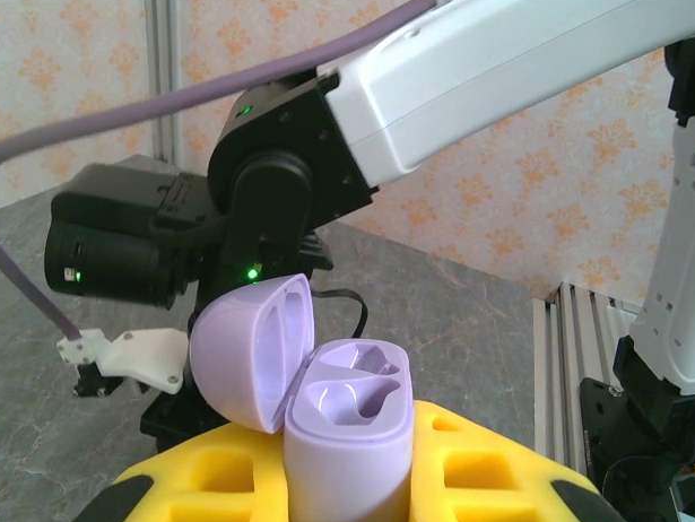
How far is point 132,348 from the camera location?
28.0 cm

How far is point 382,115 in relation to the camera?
0.184 meters

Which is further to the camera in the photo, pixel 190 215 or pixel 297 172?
pixel 190 215

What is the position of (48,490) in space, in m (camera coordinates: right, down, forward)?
(-0.214, 0.164, 0.311)

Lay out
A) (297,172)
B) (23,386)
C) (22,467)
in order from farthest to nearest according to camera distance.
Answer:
(23,386) > (22,467) > (297,172)

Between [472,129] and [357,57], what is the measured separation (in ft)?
0.193

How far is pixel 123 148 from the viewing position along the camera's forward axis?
754 mm

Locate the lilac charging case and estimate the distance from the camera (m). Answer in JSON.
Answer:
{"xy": [347, 437], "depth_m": 0.061}

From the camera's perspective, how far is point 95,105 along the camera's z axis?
669 mm

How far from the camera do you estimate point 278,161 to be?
0.586ft

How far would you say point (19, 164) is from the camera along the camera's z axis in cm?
58.8

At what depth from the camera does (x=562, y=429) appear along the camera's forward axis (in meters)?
0.467

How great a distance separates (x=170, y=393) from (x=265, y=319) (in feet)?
0.736

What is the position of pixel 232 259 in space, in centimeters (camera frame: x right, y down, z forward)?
(-5.3, -0.1, 20.3)

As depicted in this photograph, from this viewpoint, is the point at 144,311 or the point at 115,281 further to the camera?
the point at 144,311

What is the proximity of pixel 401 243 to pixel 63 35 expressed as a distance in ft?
1.801

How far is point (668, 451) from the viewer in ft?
1.183

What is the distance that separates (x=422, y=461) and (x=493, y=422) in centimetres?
41.8
